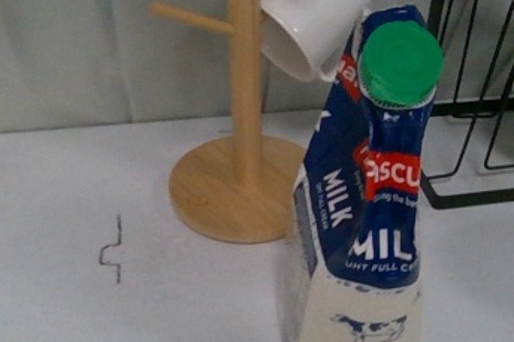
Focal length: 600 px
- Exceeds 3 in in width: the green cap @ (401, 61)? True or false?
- False.
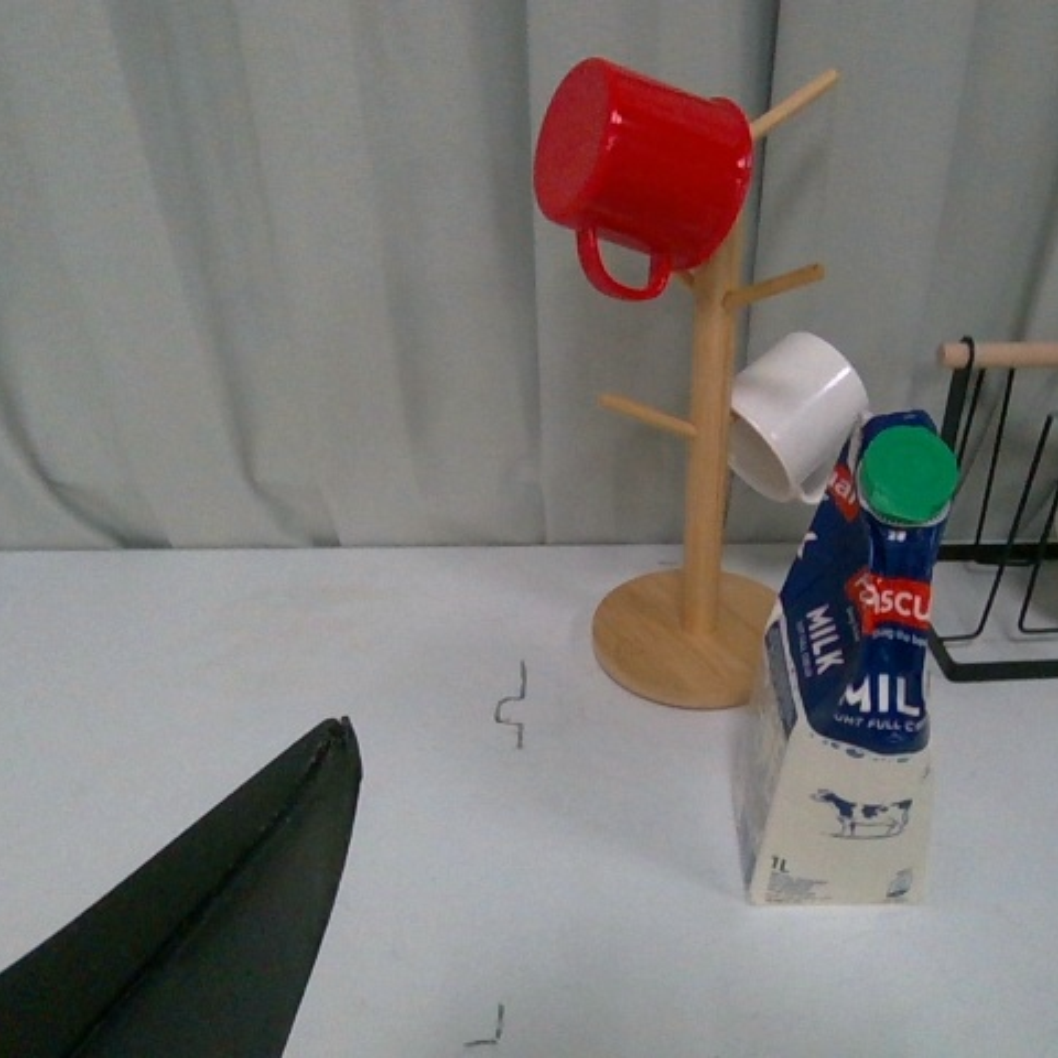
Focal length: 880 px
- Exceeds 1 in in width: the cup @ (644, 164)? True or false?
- True.
